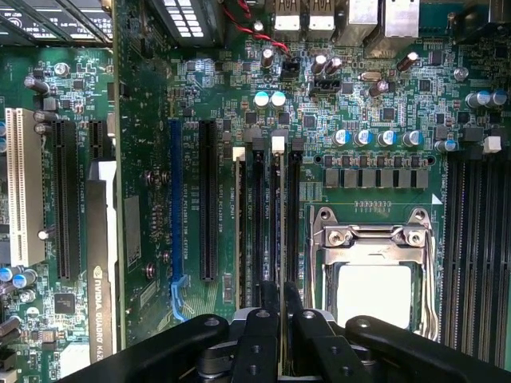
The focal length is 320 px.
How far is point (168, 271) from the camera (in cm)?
16.7
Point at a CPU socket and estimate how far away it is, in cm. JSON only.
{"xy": [374, 270], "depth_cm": 17.9}
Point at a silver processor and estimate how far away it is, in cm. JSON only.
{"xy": [372, 290], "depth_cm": 18.0}
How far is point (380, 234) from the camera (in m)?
0.181
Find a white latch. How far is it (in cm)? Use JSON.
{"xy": [279, 144], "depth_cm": 16.4}
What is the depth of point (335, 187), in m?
0.183
